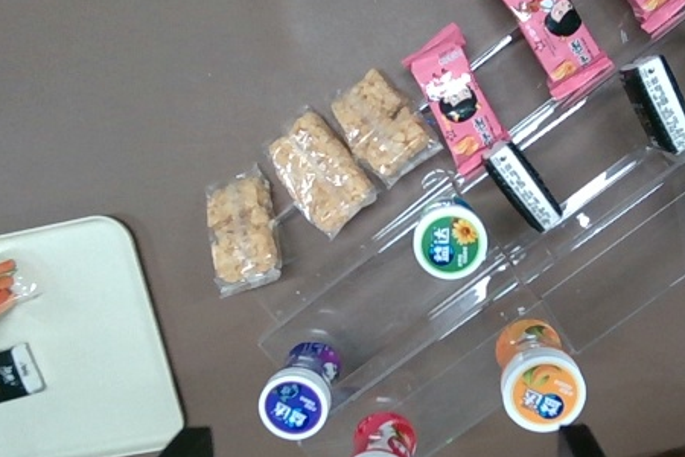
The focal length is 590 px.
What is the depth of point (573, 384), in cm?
38.8
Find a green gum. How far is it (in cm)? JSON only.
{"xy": [451, 242], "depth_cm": 43.4}
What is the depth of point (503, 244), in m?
0.601
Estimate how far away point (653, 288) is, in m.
0.609
